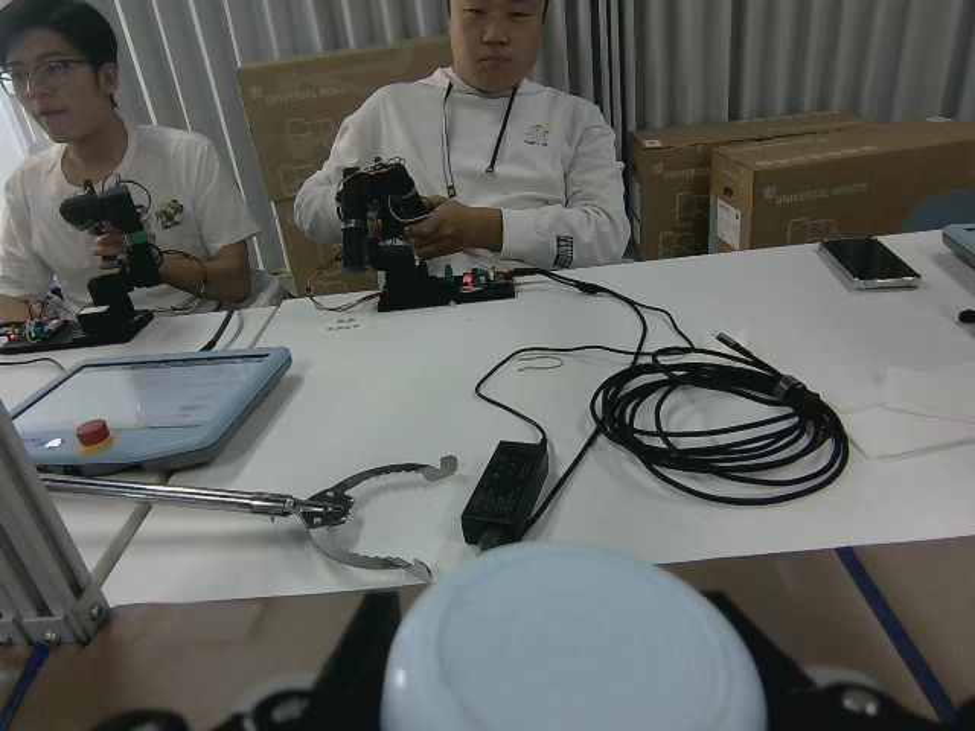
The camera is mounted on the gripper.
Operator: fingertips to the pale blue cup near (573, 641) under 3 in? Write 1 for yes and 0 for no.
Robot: 1
